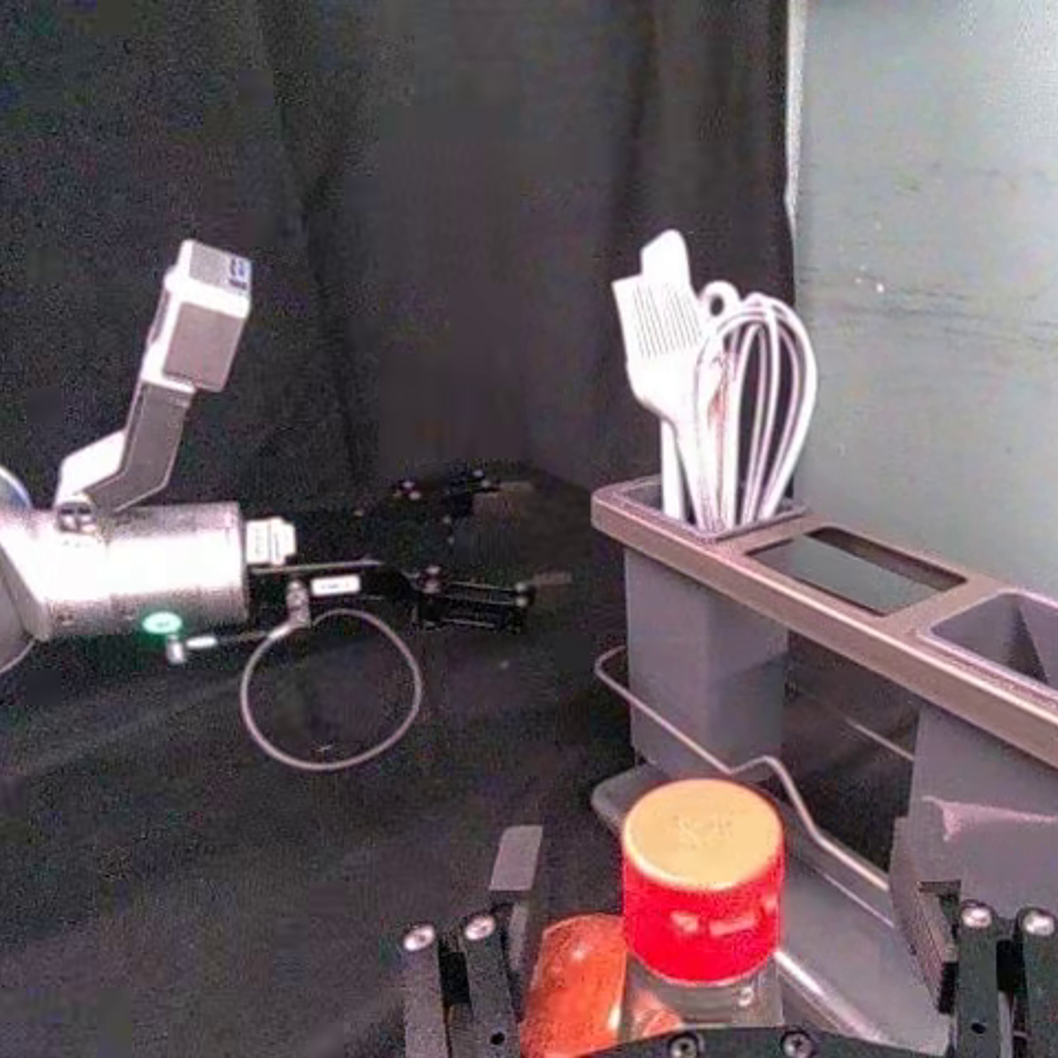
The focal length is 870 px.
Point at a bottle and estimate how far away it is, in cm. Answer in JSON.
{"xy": [702, 838], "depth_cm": 15.1}
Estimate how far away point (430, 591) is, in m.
0.409
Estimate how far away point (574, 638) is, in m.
0.564
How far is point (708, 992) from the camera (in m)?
0.151
